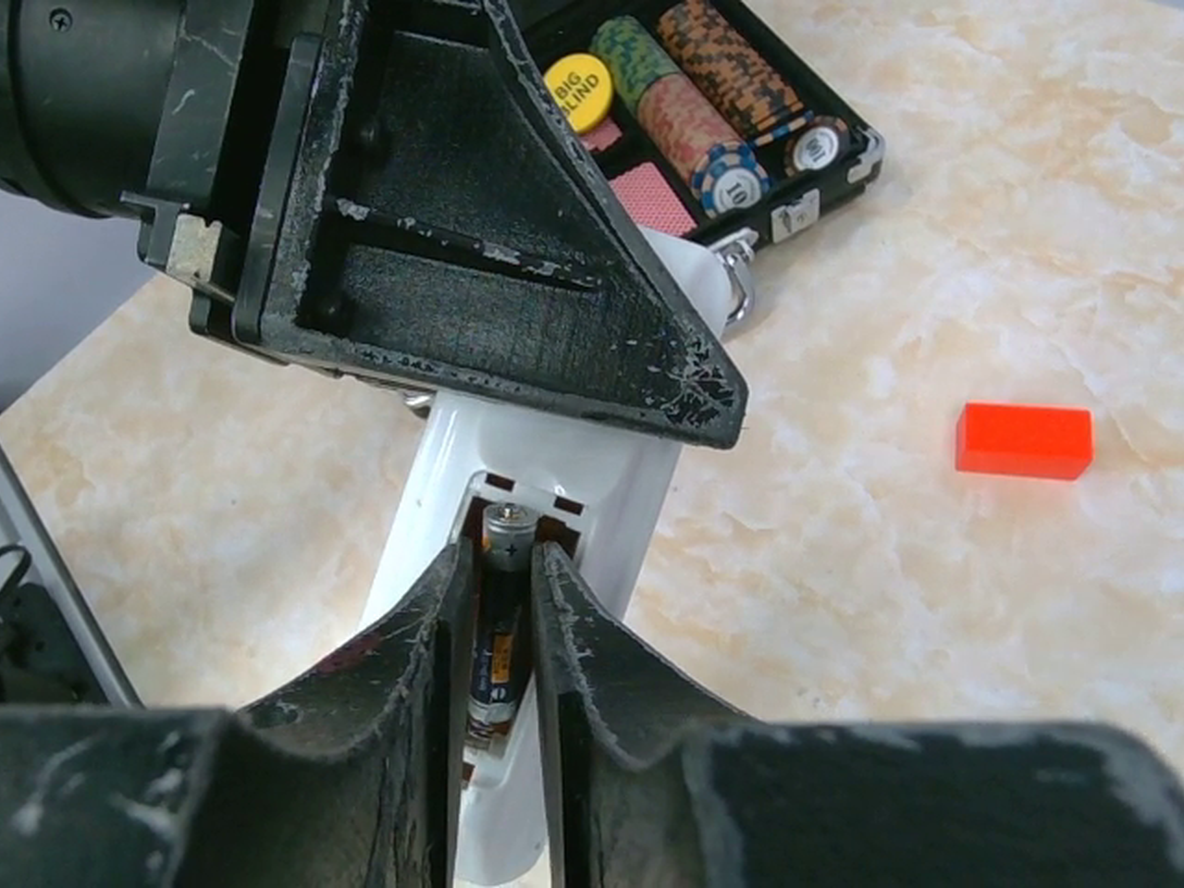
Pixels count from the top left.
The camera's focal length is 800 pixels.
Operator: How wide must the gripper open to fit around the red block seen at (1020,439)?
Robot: around 3 cm
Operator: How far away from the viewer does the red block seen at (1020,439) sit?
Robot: around 36 cm
